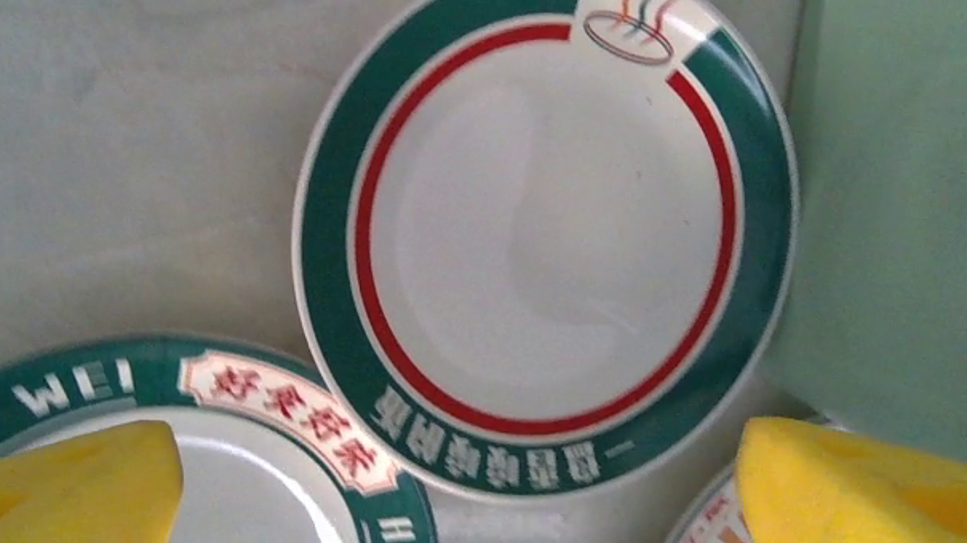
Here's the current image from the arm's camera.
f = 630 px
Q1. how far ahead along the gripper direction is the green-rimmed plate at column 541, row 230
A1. About 12.7 centimetres.

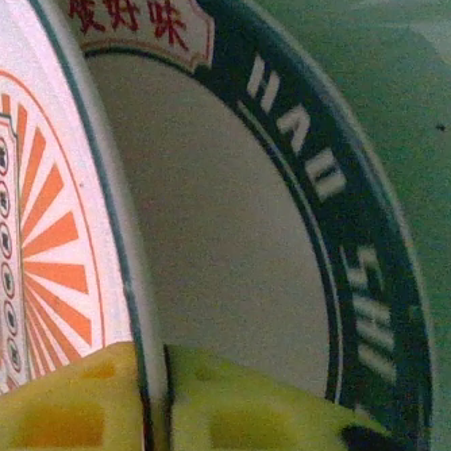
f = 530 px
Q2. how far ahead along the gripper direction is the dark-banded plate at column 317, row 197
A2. About 3.6 centimetres.

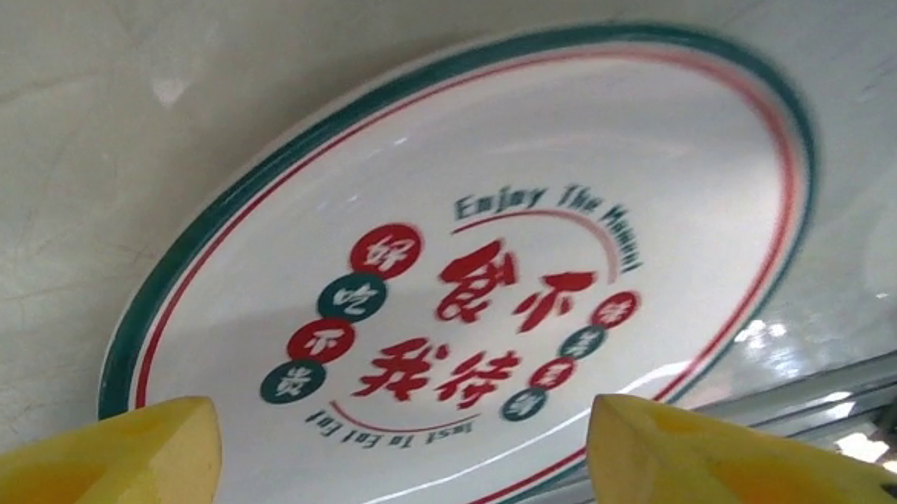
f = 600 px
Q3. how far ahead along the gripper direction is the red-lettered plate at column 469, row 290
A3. About 5.5 centimetres.

